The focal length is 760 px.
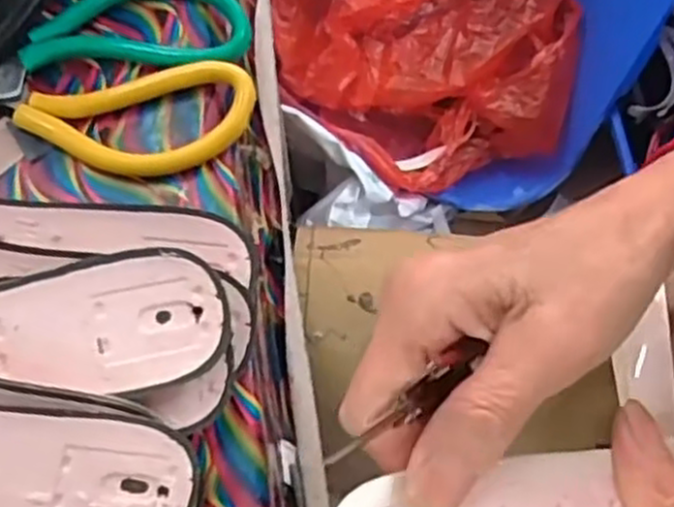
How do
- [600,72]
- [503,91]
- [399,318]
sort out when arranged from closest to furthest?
[399,318]
[503,91]
[600,72]

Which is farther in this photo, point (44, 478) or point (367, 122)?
point (367, 122)

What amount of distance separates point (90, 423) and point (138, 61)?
180 mm

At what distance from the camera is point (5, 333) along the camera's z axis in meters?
0.274

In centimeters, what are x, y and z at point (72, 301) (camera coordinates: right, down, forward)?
(-9.1, 1.6, 27.5)

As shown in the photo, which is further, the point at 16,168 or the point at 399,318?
the point at 16,168

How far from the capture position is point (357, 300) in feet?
1.326

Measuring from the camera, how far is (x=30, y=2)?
1.203 ft

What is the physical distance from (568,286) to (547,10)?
2.534 ft

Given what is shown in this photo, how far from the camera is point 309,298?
40.5 centimetres

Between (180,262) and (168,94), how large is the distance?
0.374 feet

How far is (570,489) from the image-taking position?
0.239 m

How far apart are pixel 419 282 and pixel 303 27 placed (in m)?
0.742

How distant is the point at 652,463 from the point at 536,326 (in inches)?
2.79

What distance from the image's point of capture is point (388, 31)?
3.047 feet

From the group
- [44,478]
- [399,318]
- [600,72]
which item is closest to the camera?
[399,318]

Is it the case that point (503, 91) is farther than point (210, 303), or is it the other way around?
point (503, 91)

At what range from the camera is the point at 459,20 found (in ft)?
3.040

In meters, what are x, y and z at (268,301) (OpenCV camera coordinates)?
(-0.034, 0.024, 0.390)

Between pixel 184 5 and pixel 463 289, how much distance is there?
23.4 cm

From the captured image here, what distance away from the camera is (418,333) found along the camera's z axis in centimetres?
22.3

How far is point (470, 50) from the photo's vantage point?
2.999 feet

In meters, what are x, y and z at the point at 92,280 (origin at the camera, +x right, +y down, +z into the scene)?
(-0.084, 0.009, 0.275)
